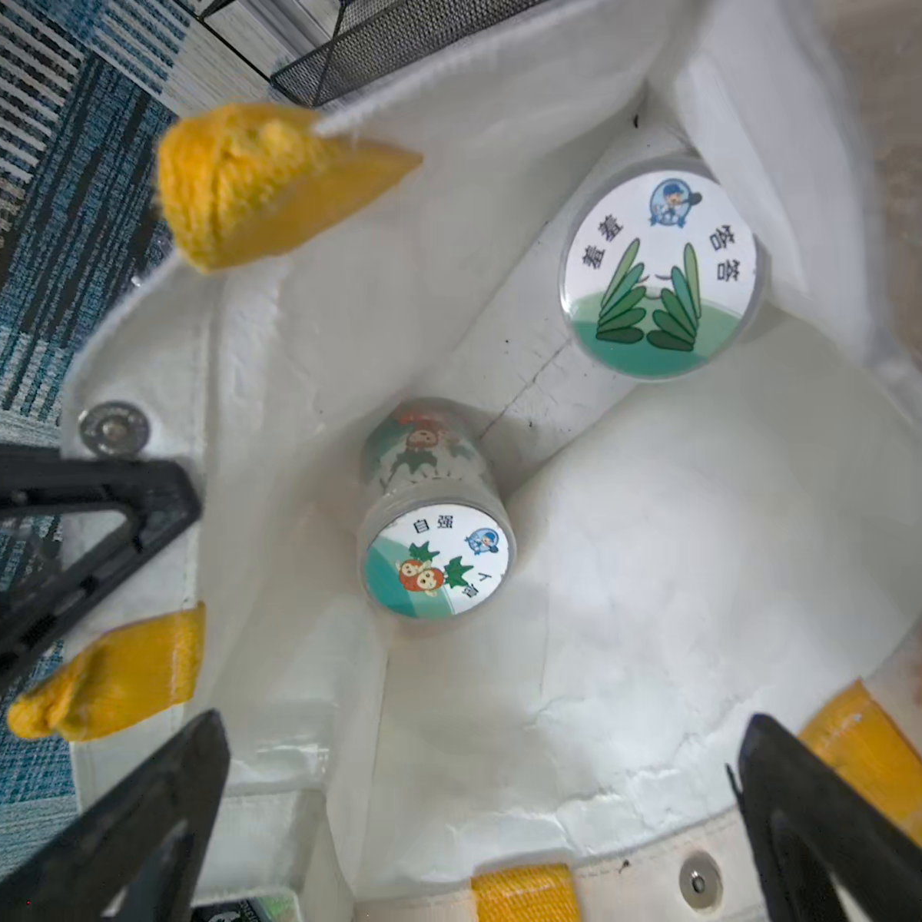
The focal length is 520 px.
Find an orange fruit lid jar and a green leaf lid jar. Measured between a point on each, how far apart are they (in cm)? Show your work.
Orange fruit lid jar: pixel (437, 558), depth ≈ 26.8 cm
Green leaf lid jar: pixel (660, 270), depth ≈ 20.7 cm
Offset in the image plane ≈ 15.1 cm
Depth offset = 26.8 - 20.7 = 6.1 cm
Distance = sqrt(offset in the image plane^2 + depth offset^2) = sqrt(15.1^2 + 6.1^2) = 16.3 cm
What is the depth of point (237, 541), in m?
0.163
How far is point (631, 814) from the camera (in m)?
0.220
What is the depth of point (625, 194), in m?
0.199
